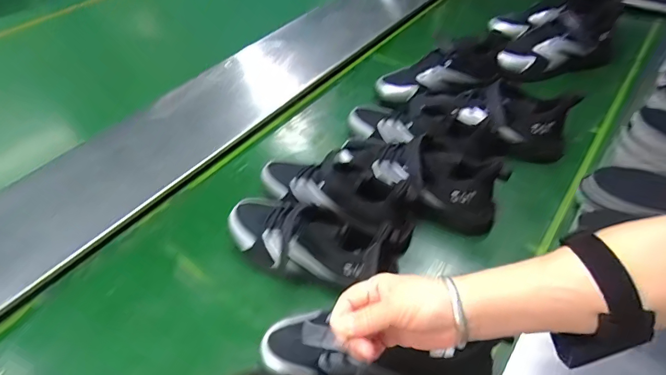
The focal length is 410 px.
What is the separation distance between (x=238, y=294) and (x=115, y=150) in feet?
1.058

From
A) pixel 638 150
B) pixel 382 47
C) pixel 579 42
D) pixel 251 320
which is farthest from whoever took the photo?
pixel 382 47

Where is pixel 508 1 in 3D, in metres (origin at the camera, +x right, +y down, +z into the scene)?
(0.513, -0.542, 1.184)

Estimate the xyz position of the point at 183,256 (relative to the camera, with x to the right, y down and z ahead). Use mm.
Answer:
(-225, 104, 612)

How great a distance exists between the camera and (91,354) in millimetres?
520

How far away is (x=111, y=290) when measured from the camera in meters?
0.580

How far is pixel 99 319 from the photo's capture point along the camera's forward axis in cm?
55.1

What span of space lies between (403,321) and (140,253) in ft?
1.530

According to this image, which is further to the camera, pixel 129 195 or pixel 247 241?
pixel 129 195

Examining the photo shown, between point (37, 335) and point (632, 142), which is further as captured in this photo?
point (632, 142)

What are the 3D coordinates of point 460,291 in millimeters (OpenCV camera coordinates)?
(99, 81, 315)

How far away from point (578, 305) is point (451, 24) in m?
1.114

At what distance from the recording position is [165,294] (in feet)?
1.886

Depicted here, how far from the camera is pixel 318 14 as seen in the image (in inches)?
41.55

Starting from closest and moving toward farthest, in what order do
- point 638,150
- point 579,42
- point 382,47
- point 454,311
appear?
point 454,311 < point 638,150 < point 579,42 < point 382,47

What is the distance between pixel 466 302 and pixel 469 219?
0.306m

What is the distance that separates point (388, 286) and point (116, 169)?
0.536 metres

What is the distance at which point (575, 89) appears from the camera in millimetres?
932

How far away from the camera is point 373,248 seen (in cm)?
47.1

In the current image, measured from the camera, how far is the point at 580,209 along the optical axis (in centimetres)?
60.9

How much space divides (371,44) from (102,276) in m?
0.797

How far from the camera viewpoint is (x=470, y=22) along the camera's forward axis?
1.210 metres

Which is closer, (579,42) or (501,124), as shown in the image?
(501,124)
